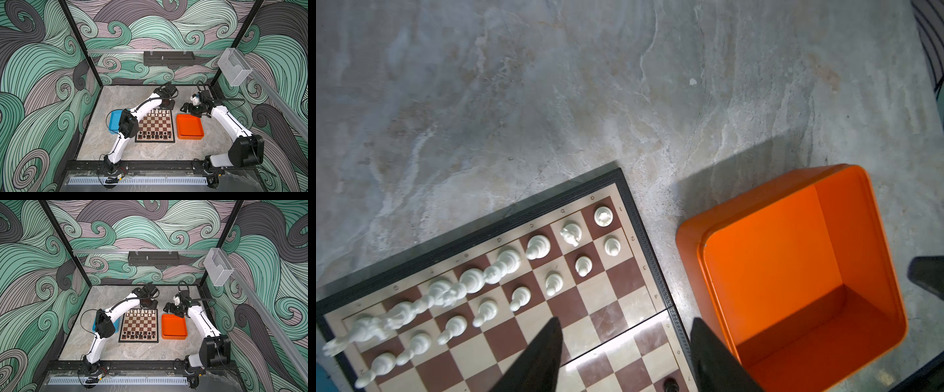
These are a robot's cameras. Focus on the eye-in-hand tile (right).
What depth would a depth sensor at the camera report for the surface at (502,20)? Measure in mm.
Roughly 213 mm.

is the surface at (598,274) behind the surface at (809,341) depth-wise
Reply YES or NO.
NO.

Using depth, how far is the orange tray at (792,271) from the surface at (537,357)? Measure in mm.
Roughly 303 mm.

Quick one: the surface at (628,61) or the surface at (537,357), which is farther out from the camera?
The surface at (628,61).

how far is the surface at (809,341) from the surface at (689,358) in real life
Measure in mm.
Roughly 152 mm.

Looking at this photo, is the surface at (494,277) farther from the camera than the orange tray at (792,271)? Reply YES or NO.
NO.

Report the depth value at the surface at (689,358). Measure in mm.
Roughly 237 mm.

